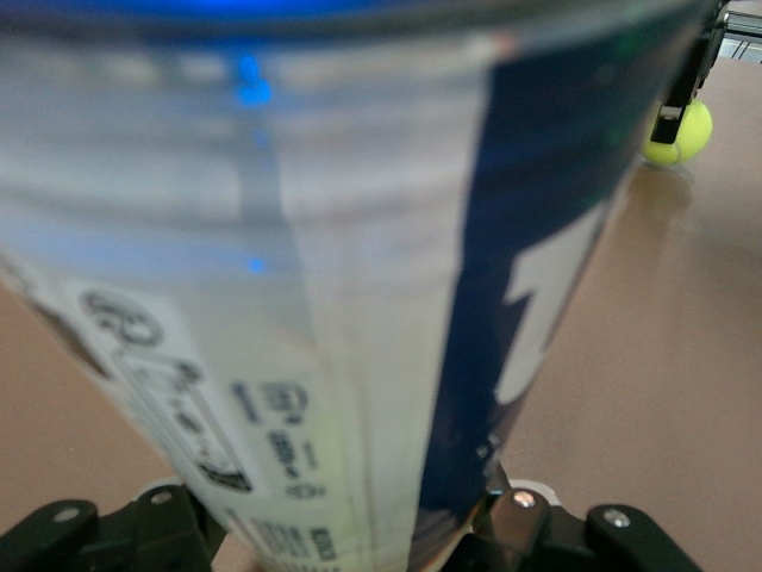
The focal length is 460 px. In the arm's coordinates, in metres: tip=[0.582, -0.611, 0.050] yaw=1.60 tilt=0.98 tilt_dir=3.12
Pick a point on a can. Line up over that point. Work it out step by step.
Can: pixel (335, 274)
Spot straight below the gripper: (353, 532)
Error right in the picture ≈ -0.002 m
Error up in the picture ≈ -0.045 m, ignoring height (the point only appears above the landing spot because of the viewpoint)
Picture right, in the arm's axes = (cos(yaw), sin(yaw)) = (cos(1.60), sin(1.60)) = (-0.029, 1.000)
Picture up, in the arm's axes = (-sin(yaw), cos(yaw)) = (-1.000, -0.029)
Move = error right * picture right + error up * picture up = -0.002 * (-0.029, 1.000) + (-0.045) * (-1.000, -0.029) = (0.045, -0.001) m
Goal = tip + move = (0.582, -0.611) + (0.045, -0.001) = (0.627, -0.612) m
Distance to move = sqrt(0.045^2 + (-0.001)^2) = 0.045 m
Lined up to begin with (within 0.02 m)? 0.045 >= 0.02, so no
